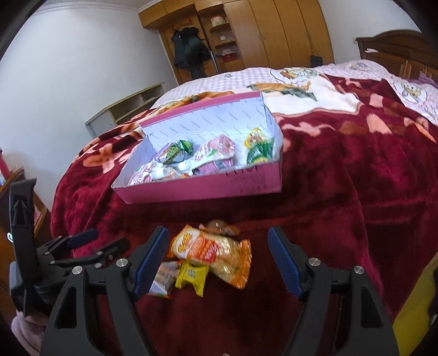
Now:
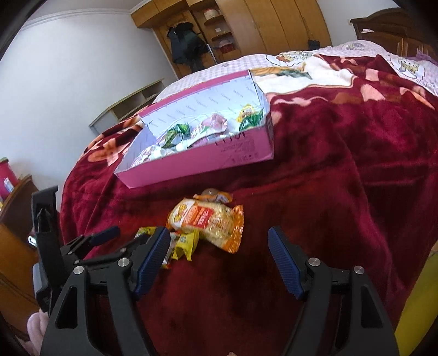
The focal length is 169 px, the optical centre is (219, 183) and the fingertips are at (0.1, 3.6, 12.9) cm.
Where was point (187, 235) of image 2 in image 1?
[195, 269]
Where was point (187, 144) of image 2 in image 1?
[191, 165]
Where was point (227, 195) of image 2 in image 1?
[234, 228]
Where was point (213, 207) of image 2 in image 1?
[221, 241]
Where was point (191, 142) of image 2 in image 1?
[196, 165]
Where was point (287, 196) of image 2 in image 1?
[294, 234]
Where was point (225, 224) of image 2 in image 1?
[233, 260]
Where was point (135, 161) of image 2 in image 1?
[134, 176]
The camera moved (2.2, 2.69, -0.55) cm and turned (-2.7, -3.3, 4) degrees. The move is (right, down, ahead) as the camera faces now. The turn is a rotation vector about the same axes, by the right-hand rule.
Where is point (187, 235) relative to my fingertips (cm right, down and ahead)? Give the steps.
Same point in image 1: (195, 269)
Lens distortion: too large to triangulate
Depth by eye ≈ 16.6 cm
Right of the camera ≈ -3.3 cm
Down from the camera ≈ 5.3 cm
From the fingertips = (right, down, depth) - fingertips = (-3.3, 5.3, 16.6) - (0.1, 3.6, 12.9) = (-3.4, 1.7, 3.7) cm
Between the fingers? no
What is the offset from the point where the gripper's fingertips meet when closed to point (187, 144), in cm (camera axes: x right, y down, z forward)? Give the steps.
Same point in image 1: (191, 165)
Lens distortion: too large to triangulate
Depth by eye ≈ 26.6 cm
Right of the camera ≈ -5.2 cm
Down from the camera ≈ -6.5 cm
From the fingertips = (right, down, depth) - fingertips = (-5.2, -6.5, 26.6) - (0.1, 3.6, 12.9) = (-5.3, -10.1, 13.7) cm
Between the fingers? no
